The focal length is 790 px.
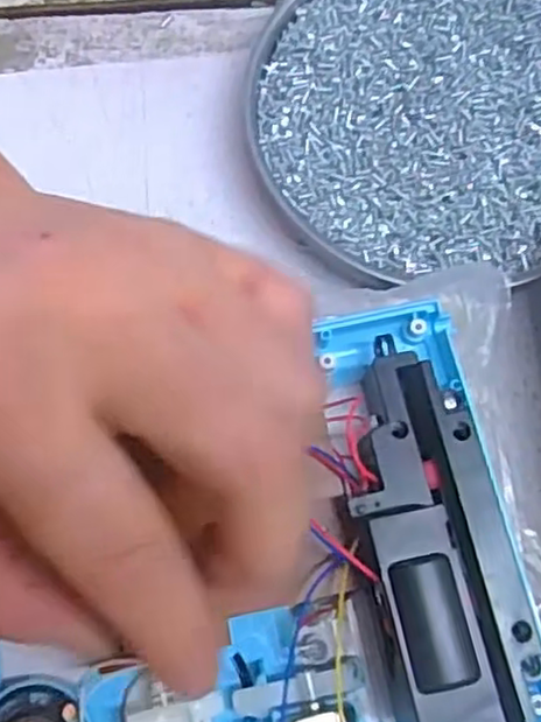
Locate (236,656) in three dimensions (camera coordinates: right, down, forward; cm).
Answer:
(-0.9, 8.0, 22.3)

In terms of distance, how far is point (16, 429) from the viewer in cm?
14.2

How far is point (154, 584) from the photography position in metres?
0.151

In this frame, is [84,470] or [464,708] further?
[464,708]

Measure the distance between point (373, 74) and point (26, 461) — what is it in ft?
0.682

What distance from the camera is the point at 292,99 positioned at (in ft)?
0.922

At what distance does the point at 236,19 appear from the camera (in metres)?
0.308

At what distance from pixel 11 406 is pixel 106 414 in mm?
17

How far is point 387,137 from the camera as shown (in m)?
0.284

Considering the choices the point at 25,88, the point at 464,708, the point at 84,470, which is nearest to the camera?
the point at 84,470

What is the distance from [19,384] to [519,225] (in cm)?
19.0

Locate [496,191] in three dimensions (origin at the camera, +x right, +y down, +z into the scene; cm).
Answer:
(8.0, -6.0, 27.8)

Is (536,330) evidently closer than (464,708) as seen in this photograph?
No

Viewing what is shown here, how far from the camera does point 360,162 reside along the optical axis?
0.929ft

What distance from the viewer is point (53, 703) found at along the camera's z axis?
0.214m

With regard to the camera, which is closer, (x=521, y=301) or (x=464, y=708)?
(x=464, y=708)

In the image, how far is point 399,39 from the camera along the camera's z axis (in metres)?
0.291

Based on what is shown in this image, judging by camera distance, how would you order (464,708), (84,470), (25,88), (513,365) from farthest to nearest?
(25,88)
(513,365)
(464,708)
(84,470)

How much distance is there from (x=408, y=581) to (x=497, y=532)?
4.4 cm

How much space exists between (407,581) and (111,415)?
8.4cm

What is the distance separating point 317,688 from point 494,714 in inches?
1.80

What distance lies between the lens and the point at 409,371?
21.9cm

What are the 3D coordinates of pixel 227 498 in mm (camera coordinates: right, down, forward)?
(-8, 25, 150)
